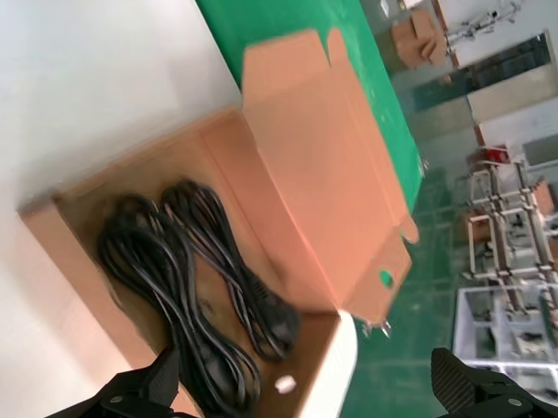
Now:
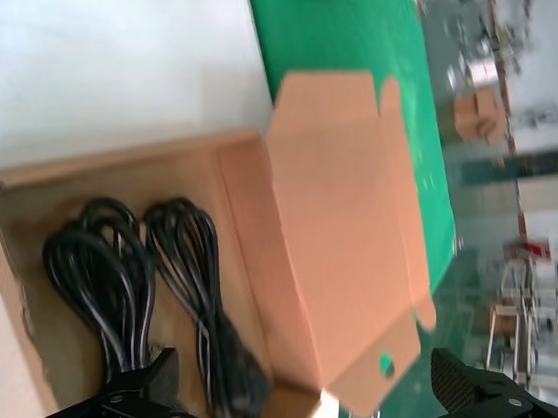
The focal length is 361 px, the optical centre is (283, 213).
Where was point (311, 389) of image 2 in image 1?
[329, 311]
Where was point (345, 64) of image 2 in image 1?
[287, 24]
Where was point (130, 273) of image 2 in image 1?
[170, 246]
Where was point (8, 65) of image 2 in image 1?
[18, 101]
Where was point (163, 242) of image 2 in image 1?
[184, 219]
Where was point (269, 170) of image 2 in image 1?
[252, 138]
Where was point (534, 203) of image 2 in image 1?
[486, 111]
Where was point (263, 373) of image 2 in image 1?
[291, 306]
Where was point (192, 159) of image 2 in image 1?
[183, 145]
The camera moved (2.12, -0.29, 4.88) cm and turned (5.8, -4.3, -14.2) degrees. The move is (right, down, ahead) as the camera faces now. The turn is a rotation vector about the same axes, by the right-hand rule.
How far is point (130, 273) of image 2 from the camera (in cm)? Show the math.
Match in image 1: (170, 246)
Lens distortion: small
Corrected for the turn = (170, 246) rotated by (-5.8, 4.3, 14.2) degrees = (189, 257)
Shift in x = 189 - 130 = 59 px
Pixels from centre = 189 - 283 = -94 px
Depth = (focal length * move right - pixels from centre * move ahead) / shift = (361 * 2.12 - (-94) * 4.88) / 59 = (765.32 - (-458.72)) / 59 = 1224.04 / 59 = 20.7 cm
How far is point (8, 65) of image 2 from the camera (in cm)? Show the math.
Match in image 1: (18, 101)
Lens distortion: small
Corrected for the turn = (18, 101) rotated by (-5.8, 4.3, 14.2) degrees = (93, 91)
Shift in x = 93 - 8 = 85 px
Pixels from centre = 93 - 283 = -190 px
Depth = (focal length * move right - pixels from centre * move ahead) / shift = (361 * 2.12 - (-190) * 4.88) / 85 = (765.32 - (-927.2)) / 85 = 1692.52 / 85 = 19.9 cm
